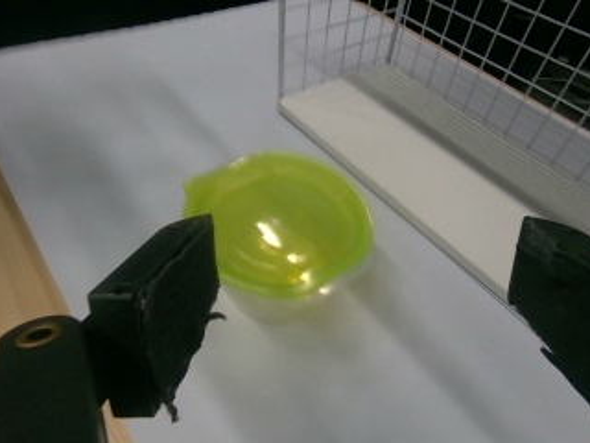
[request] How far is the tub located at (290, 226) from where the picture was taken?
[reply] 233 millimeters
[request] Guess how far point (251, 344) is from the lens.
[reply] 243 millimeters
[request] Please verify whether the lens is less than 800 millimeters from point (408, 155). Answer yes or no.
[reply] yes
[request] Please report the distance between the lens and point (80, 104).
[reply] 389 millimeters
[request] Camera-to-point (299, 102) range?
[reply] 390 millimeters
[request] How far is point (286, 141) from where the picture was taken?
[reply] 369 millimeters
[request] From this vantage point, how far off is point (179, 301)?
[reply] 75 millimeters
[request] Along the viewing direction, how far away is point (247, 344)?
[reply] 243 millimeters
